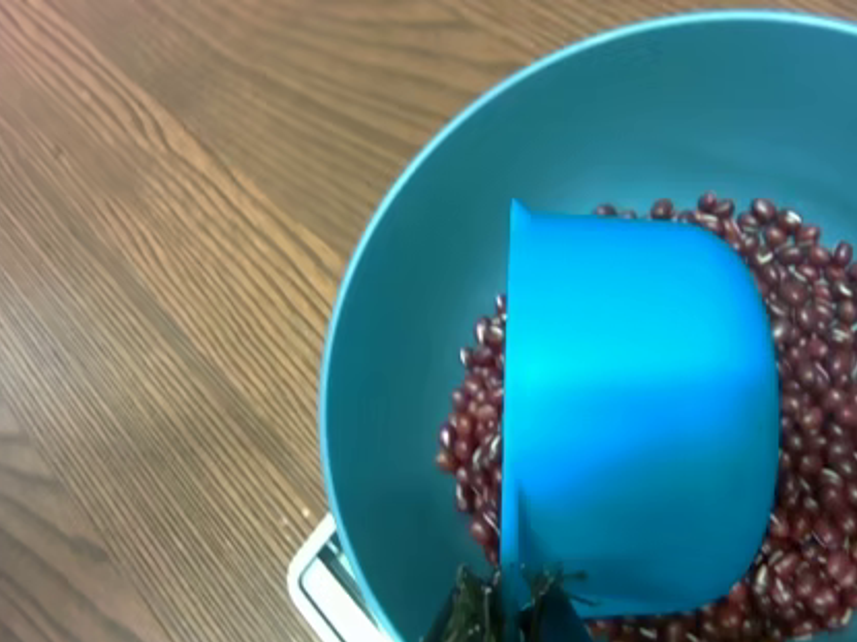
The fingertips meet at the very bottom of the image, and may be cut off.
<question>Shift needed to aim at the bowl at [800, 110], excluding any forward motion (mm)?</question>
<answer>The offset is 68 mm to the right and 61 mm up.</answer>
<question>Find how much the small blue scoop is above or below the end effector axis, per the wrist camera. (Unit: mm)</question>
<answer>Offset is 28 mm up.</answer>
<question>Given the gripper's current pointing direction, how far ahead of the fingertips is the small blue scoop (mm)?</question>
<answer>25 mm from the fingertips.</answer>
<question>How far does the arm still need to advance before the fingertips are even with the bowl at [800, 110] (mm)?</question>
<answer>The bowl at [800, 110] is 106 mm ahead.</answer>
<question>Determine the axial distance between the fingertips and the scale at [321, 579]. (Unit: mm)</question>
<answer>Around 117 mm to go.</answer>
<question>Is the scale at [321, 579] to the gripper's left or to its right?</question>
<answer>Should be left.</answer>
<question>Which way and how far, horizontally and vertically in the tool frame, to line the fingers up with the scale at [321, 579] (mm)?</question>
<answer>The in-plane displacement from the gripper axis to the scale at [321, 579] amounts to 75 mm to the left and 100 mm down.</answer>
